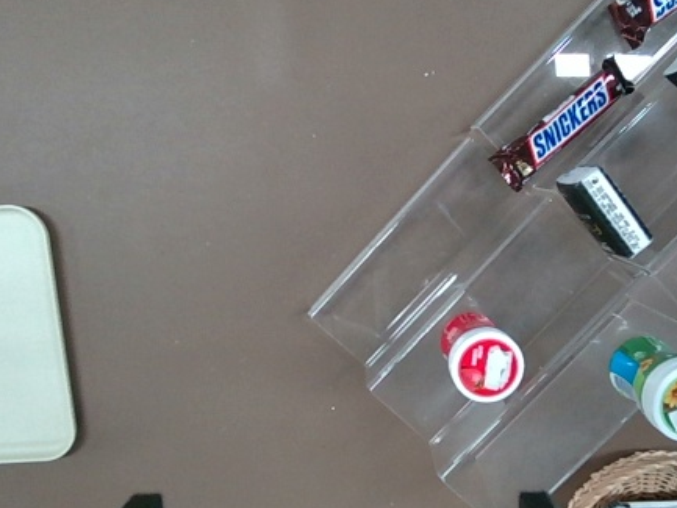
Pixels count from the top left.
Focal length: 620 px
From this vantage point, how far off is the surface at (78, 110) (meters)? 0.614
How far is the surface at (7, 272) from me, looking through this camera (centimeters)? 63.7
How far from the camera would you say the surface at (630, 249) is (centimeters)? 43.8
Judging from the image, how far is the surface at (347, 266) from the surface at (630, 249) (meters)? 0.264
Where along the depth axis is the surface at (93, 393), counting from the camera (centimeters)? 64.5
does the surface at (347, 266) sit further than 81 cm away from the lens No
